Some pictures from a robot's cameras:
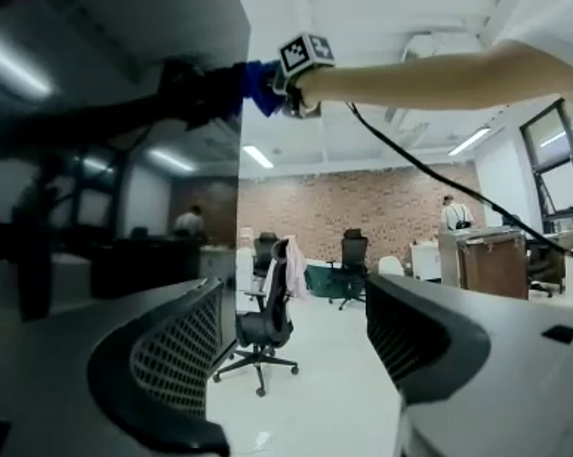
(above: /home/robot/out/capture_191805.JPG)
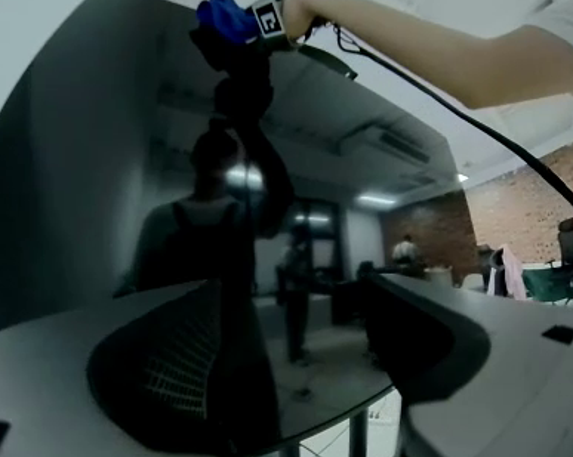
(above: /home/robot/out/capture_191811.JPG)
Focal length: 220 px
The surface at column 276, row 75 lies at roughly 1 ft from the camera.
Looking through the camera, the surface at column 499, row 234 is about 10 ft away.
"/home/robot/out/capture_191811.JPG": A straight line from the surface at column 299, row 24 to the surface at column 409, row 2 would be 6 ft long.
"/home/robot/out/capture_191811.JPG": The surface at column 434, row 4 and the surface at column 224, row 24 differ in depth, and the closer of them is the surface at column 224, row 24.
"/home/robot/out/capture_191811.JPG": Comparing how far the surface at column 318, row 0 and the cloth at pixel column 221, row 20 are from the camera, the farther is the cloth at pixel column 221, row 20.
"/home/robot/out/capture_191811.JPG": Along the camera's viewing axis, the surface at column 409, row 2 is 3 ft out.
